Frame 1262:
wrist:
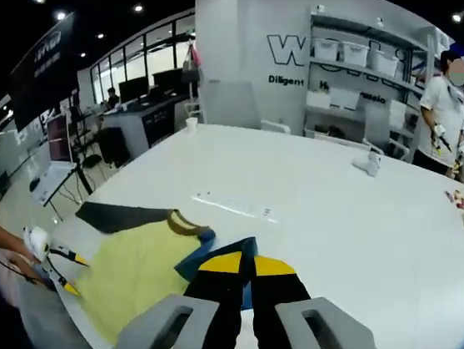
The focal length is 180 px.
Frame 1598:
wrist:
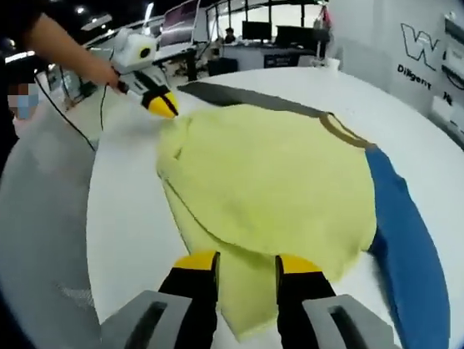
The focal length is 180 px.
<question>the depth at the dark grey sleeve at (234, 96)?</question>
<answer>41.8 centimeters from the camera.</answer>
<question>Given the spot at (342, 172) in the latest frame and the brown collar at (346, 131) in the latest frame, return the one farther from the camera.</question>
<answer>The brown collar at (346, 131) in the latest frame, it's more distant.</answer>
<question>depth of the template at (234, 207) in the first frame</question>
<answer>Roughly 51.5 centimeters from the viewpoint.</answer>
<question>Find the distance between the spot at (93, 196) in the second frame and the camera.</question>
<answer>About 21.0 centimeters from the camera.</answer>
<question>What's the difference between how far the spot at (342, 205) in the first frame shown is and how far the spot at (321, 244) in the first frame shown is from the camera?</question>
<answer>Looks like 9.6 centimeters.</answer>
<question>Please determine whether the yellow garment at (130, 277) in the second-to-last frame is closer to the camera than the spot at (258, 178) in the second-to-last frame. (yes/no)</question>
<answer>yes</answer>
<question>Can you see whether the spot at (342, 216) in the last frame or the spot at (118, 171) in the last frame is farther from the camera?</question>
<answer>The spot at (118, 171) in the last frame is more distant.</answer>
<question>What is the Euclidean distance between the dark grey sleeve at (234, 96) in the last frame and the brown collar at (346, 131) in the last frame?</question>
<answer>Roughly 28.0 centimeters.</answer>
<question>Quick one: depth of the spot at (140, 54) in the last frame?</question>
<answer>21.8 centimeters, roughly.</answer>
